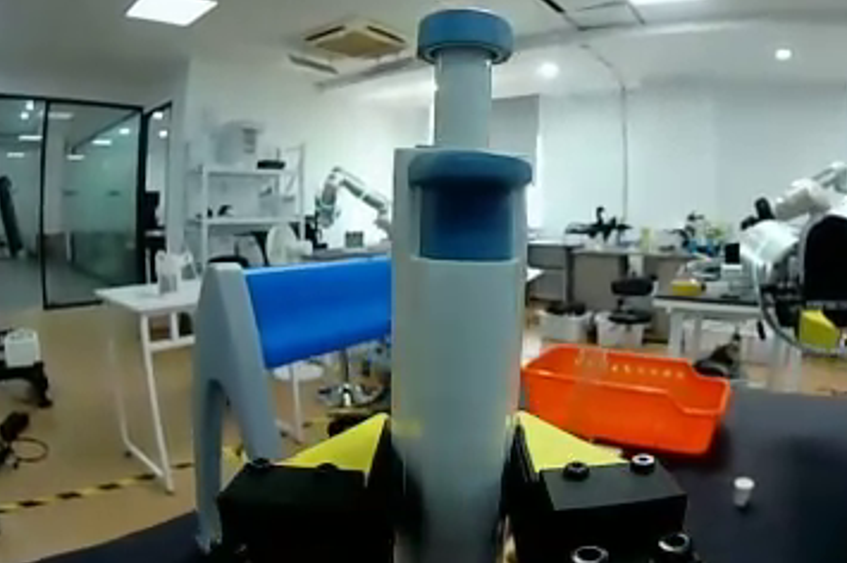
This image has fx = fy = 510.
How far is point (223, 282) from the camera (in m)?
0.296
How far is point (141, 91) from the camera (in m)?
5.077
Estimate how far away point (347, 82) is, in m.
5.318
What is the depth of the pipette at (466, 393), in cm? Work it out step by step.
Real size ≈ 2.0 cm
Edges: (392, 388), (518, 398)
Size in the image = √((518 - 392)² + (398 - 388)²) = 126 px
Depth = focal length × real size / size in the image = 510 × 2.0 / 126 = 8.1 cm
